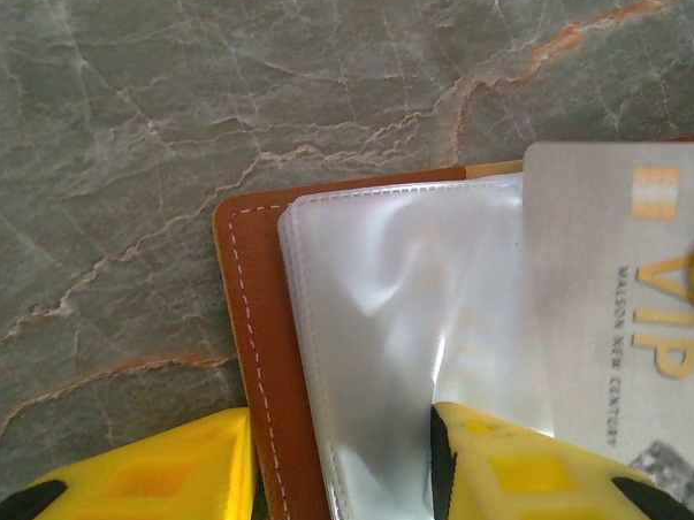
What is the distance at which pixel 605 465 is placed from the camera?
6.5 cm

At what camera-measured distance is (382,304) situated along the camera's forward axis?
92mm

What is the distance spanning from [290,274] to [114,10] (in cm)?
6.3

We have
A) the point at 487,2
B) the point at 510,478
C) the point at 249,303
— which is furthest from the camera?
the point at 487,2

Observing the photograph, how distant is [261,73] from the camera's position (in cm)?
9.7

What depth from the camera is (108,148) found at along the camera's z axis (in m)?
0.088

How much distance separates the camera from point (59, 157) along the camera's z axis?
8.5cm

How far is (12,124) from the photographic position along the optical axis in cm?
8.3

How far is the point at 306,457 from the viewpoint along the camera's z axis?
91mm

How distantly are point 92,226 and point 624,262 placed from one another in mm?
109

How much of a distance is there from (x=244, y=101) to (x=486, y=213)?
5.8 centimetres

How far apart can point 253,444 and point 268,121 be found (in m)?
0.066

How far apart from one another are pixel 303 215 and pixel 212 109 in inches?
1.22

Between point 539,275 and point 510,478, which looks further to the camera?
point 539,275

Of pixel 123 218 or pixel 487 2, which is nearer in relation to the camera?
pixel 123 218

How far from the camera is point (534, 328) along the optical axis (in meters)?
0.103

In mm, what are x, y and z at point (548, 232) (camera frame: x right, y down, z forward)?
(46, -6, 103)

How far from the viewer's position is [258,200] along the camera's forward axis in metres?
0.093

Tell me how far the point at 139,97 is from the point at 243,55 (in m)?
0.023

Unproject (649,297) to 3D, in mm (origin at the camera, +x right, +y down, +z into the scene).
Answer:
(64, 8, 95)

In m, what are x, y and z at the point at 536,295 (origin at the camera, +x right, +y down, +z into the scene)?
(0.043, 0.008, 0.103)

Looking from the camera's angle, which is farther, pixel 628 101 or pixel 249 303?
pixel 628 101

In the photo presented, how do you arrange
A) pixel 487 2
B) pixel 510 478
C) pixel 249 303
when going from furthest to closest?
1. pixel 487 2
2. pixel 249 303
3. pixel 510 478
